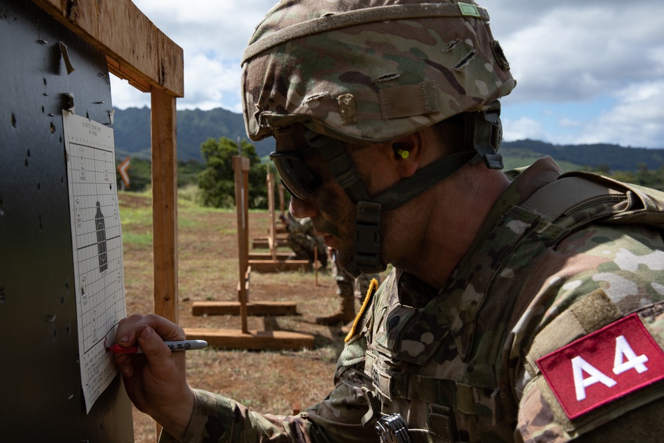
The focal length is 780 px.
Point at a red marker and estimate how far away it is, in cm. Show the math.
Pixel: (170, 344)
Opposite edges: (106, 351), (206, 343)
Apparent size = √((206 − 106)² + (351 − 343)²) = 100 px
Actual size ≈ 13.1 cm
Distance from the camera = focal length × actual size ÷ apparent size = 780 × 13.1 ÷ 100 = 102.2 cm
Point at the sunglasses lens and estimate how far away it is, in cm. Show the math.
Pixel: (296, 175)
Opposite edges: (272, 153), (313, 191)
Apparent size = √((313 − 272)² + (191 − 153)²) = 56 px
Actual size ≈ 7.2 cm
Distance from the camera = focal length × actual size ÷ apparent size = 780 × 7.2 ÷ 56 = 100.3 cm
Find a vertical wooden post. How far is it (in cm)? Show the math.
Pixel: (165, 205)
Opposite edges: (161, 89), (168, 319)
Apparent size = √((168 − 161)² + (319 − 89)²) = 230 px
Actual size ≈ 35.9 cm
Distance from the camera = focal length × actual size ÷ apparent size = 780 × 35.9 ÷ 230 = 121.7 cm
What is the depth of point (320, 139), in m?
0.982
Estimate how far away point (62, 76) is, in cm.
86.8
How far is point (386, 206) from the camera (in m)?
0.996
